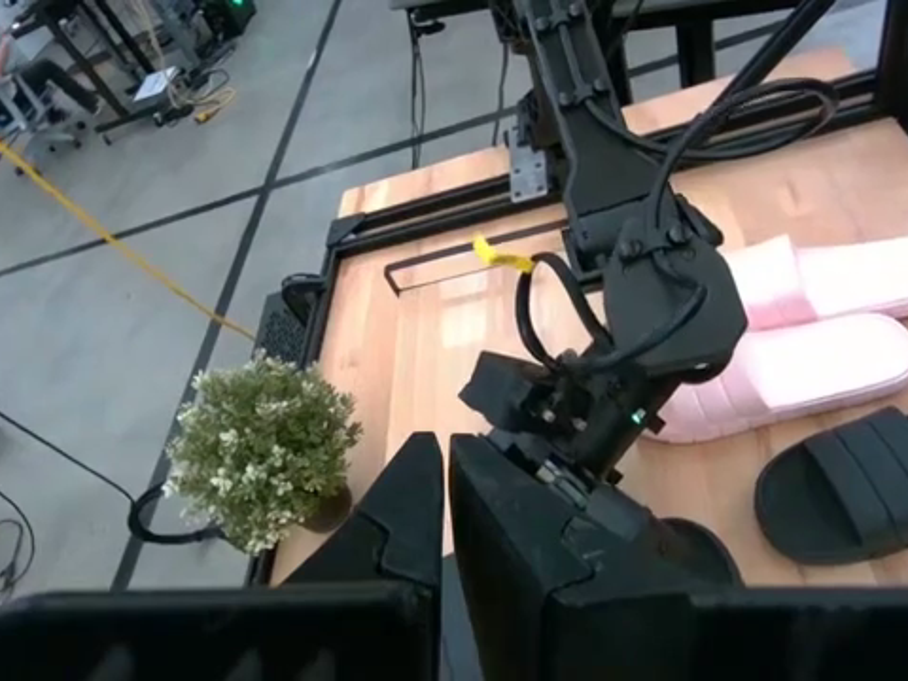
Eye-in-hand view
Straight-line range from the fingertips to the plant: 43.7 centimetres.
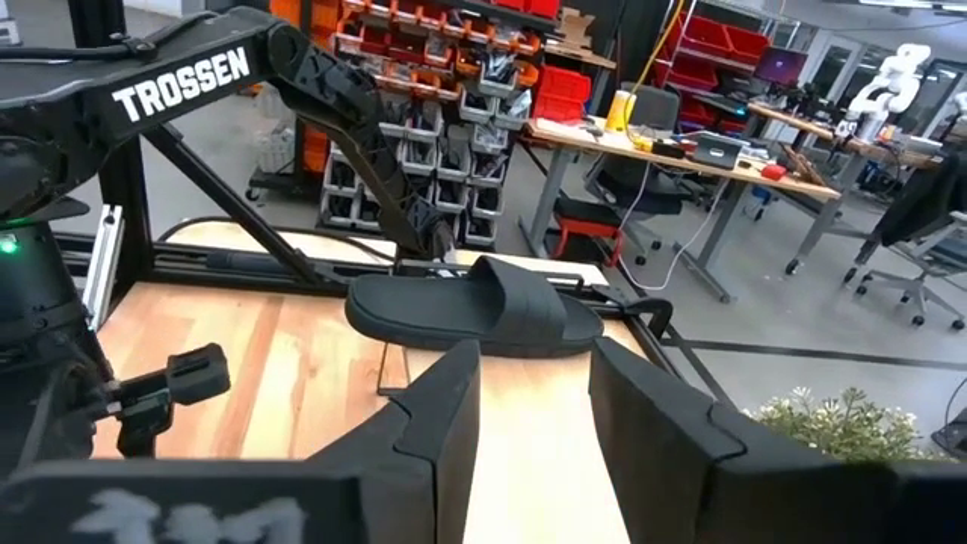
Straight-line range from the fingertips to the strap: 31.8 centimetres.
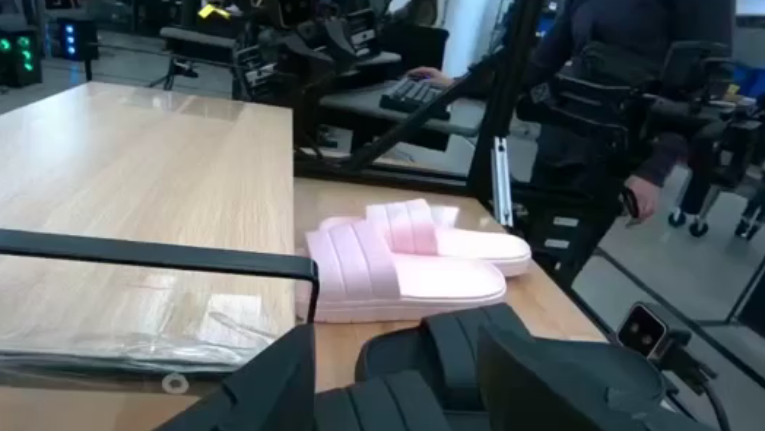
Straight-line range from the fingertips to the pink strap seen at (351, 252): 32.1 centimetres.
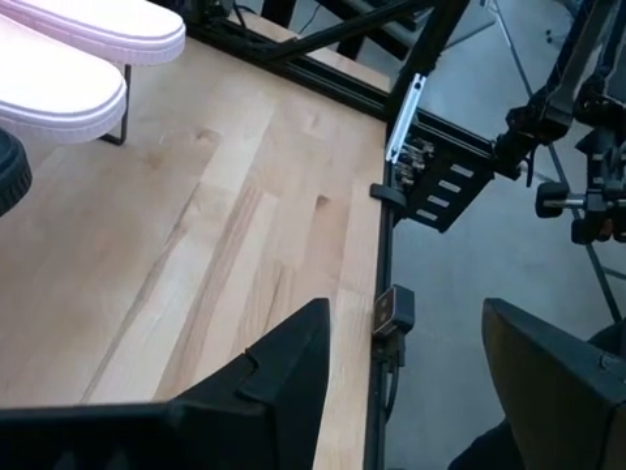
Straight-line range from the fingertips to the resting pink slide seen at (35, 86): 30.9 centimetres.
